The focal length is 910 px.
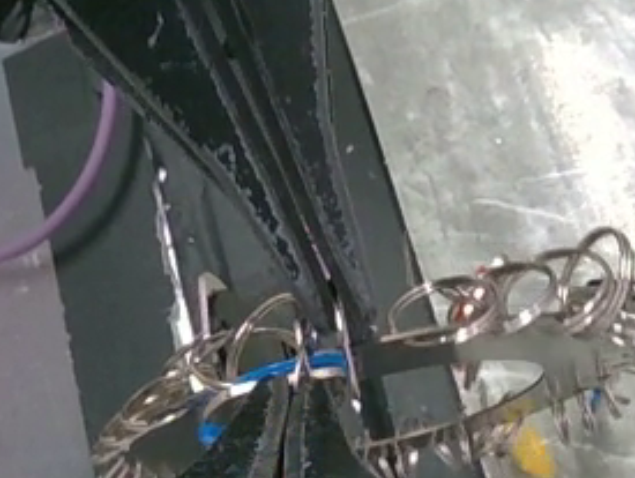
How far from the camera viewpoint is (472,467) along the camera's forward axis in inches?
13.45

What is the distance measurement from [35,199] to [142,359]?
99 mm

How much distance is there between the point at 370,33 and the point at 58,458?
23.3 cm

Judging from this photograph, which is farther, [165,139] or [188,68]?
[165,139]

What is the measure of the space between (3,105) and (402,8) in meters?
0.201

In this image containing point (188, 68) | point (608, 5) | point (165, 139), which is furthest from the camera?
point (165, 139)

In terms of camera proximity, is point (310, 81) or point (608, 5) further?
point (608, 5)

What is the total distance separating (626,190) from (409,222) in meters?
0.088

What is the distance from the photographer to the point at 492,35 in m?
0.402

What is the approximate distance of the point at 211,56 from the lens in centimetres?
12.7

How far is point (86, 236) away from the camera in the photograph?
0.415 metres

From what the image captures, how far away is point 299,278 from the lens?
149 millimetres

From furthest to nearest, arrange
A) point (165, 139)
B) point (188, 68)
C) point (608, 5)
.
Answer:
point (165, 139) → point (608, 5) → point (188, 68)

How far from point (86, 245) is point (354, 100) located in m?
0.138

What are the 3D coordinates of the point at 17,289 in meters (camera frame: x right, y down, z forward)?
(-0.138, 0.024, 0.416)

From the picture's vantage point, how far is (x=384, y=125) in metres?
0.400

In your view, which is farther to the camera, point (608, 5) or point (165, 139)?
point (165, 139)

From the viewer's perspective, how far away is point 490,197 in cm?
37.8

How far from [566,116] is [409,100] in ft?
0.222

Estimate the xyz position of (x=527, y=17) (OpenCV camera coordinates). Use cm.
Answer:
(9.2, -9.6, 40.0)

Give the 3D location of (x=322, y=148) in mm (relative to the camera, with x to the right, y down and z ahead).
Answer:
(1, -13, 137)

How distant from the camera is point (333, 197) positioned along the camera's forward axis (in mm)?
142

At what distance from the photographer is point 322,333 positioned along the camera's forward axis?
0.513 ft
